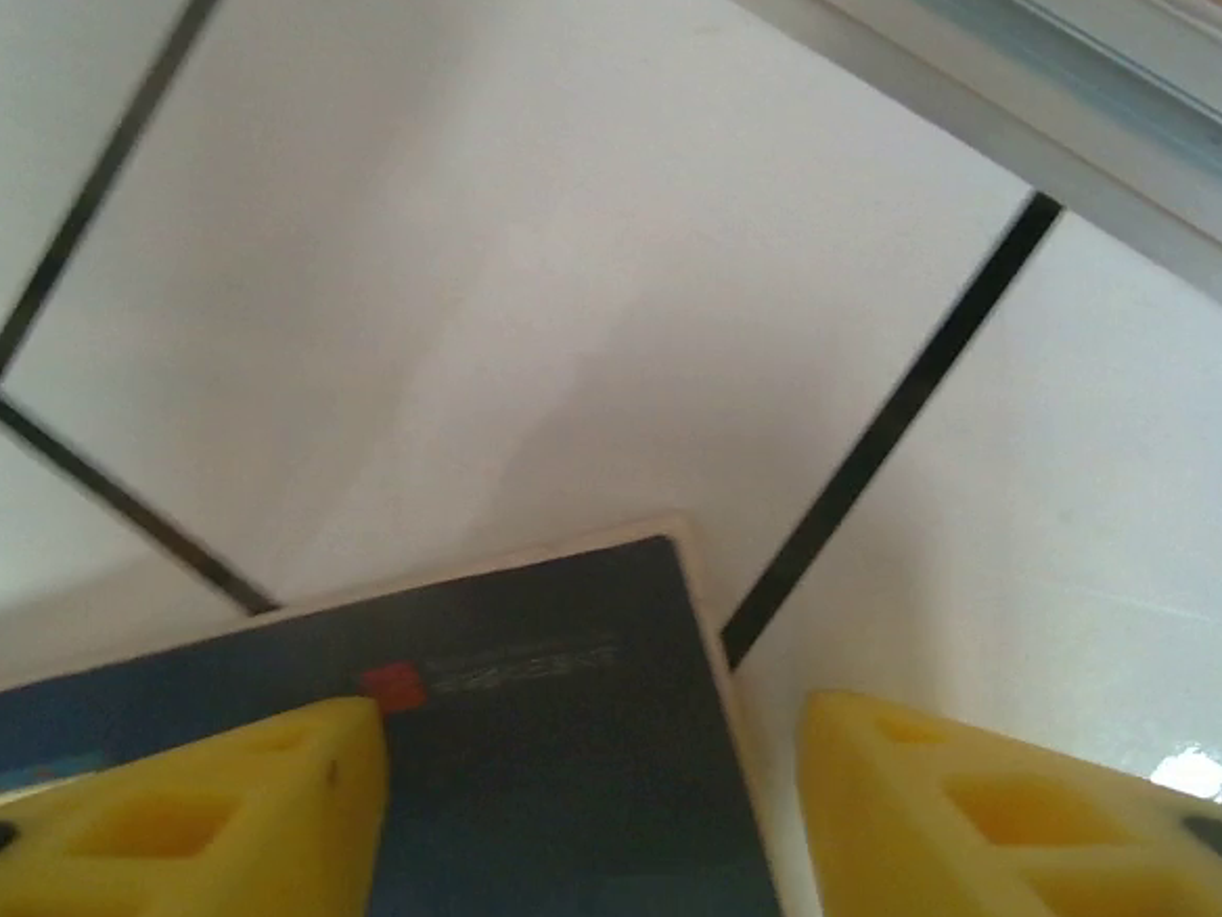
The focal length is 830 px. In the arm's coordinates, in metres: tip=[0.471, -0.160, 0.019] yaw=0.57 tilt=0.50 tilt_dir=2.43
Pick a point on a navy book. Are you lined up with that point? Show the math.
Navy book: at (532, 761)
Going straight down, the gripper lands at: (596, 725)
Offset right in the image ≈ -0.008 m
Offset up in the image ≈ -0.005 m
Image right, in the arm's axes = (cos(yaw), sin(yaw)) = (cos(0.57), sin(0.57)) = (0.842, 0.540)
Image up, in the arm's axes = (-sin(yaw), cos(yaw)) = (-0.540, 0.842)
Move = offset right · image right + offset up · image up = -0.008 · (0.842, 0.540) + (-0.005) · (-0.540, 0.842) = (-0.004, -0.009) m
Target = tip + move = (0.471, -0.160) + (-0.004, -0.009) = (0.467, -0.169) m
Distance to move = √((-0.004)² + (-0.009)²) = 0.010 m
Lined up (within 0.02 m)? 0.010 < 0.02, so yes
